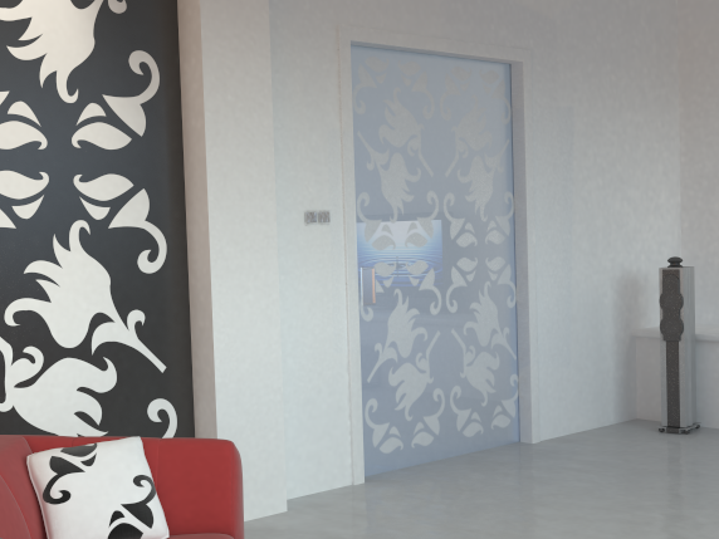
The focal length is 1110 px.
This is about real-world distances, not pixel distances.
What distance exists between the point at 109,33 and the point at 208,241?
42.0 inches

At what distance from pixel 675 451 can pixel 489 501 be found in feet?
5.46

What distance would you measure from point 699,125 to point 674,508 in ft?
12.0

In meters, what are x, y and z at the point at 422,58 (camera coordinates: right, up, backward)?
(0.38, 1.27, -6.70)

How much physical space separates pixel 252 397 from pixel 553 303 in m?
2.60

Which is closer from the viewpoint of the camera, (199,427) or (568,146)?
(199,427)

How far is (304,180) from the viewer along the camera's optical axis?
6.01 meters

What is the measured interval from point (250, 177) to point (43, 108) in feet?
3.38

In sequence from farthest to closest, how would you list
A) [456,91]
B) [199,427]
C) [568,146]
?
1. [568,146]
2. [456,91]
3. [199,427]

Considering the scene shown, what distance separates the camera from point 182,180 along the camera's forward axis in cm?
552

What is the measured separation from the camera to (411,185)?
6642mm

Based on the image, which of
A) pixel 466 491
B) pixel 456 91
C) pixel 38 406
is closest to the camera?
pixel 38 406

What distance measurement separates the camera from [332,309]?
614 centimetres

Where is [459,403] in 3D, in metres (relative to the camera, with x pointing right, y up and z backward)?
(0.62, -0.84, -6.92)

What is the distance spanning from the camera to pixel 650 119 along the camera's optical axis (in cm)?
806

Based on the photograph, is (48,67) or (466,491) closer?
(48,67)

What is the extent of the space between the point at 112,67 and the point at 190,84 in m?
0.38

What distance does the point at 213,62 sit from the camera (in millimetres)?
5400

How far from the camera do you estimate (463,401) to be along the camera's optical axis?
694cm

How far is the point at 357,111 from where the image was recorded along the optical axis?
6.37m

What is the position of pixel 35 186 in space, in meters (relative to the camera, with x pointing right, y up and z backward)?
(-1.44, 0.37, -5.04)

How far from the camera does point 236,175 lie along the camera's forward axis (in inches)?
216

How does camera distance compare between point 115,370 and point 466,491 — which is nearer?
point 115,370
